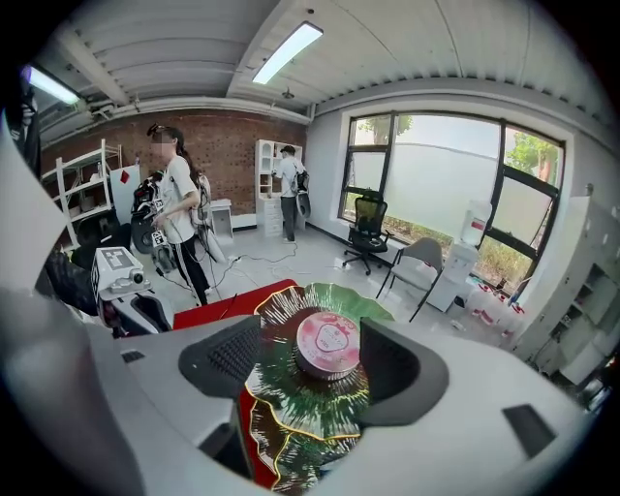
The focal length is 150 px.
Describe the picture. A gripper's jaws are around a green, gold-edged plate with a round pink container on it, in a room with two people, chairs, shelves and large windows.
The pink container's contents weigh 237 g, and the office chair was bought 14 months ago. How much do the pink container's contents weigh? 237 g
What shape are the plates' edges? Wavy and scalloped
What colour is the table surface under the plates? The table surface is red.
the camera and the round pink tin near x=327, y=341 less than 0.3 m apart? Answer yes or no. Yes
